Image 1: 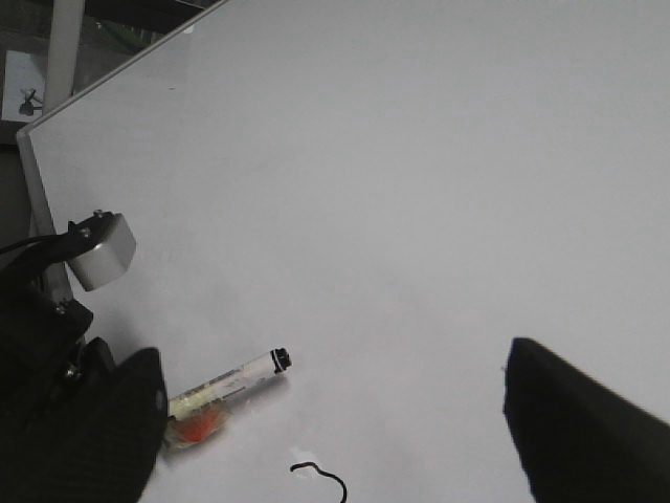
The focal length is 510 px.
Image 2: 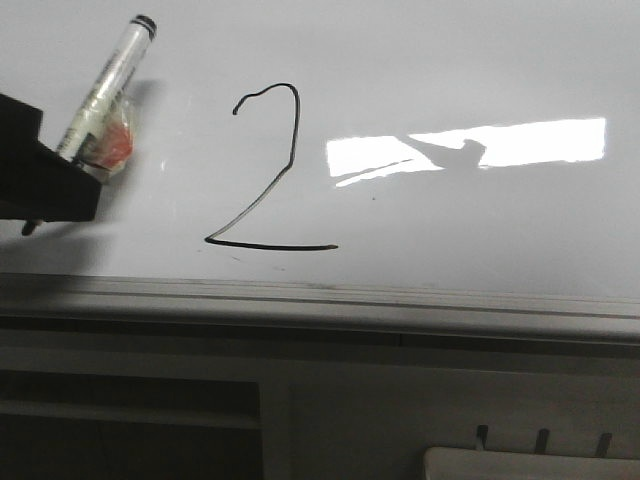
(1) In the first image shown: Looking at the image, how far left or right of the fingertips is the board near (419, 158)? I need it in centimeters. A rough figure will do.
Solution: right 7
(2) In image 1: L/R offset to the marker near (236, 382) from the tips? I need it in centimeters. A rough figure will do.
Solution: left 7
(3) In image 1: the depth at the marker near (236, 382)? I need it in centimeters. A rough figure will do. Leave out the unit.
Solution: 35
